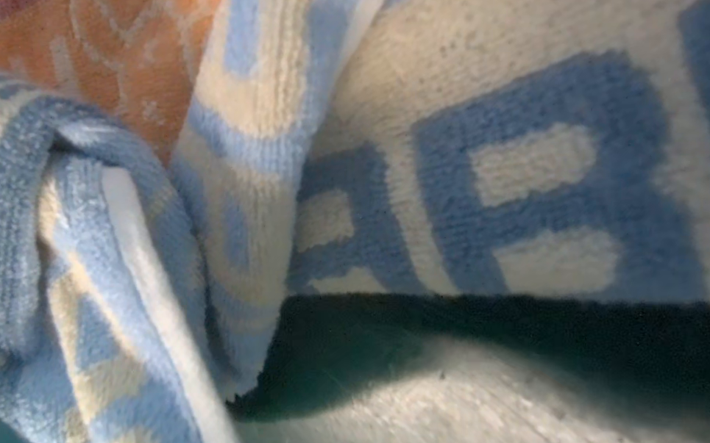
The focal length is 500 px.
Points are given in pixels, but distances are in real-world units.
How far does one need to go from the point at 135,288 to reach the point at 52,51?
0.090 metres

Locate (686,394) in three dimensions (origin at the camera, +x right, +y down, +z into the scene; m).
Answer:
(0.052, 0.027, 0.096)

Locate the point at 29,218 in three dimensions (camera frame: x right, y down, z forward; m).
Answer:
(-0.065, -0.001, 0.087)

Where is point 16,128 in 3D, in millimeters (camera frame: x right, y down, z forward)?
(-67, -18, 87)

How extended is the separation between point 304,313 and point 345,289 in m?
0.017

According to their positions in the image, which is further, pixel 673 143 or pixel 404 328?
pixel 404 328

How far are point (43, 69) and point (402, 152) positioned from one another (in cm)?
10.8

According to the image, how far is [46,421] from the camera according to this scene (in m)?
0.101

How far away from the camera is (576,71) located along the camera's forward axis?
0.090 metres

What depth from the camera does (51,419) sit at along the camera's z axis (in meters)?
0.101

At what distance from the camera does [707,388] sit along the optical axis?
0.309 feet

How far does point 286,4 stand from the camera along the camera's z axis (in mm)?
87

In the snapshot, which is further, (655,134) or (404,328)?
(404,328)

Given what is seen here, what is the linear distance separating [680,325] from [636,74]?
3.8 centimetres

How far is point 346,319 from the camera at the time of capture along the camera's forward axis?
124mm

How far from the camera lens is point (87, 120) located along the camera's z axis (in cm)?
9.0

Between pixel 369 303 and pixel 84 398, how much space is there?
0.216 ft

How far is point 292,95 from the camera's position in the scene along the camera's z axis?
9.2 centimetres

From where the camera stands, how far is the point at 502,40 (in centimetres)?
9.2

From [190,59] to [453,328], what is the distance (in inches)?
3.26
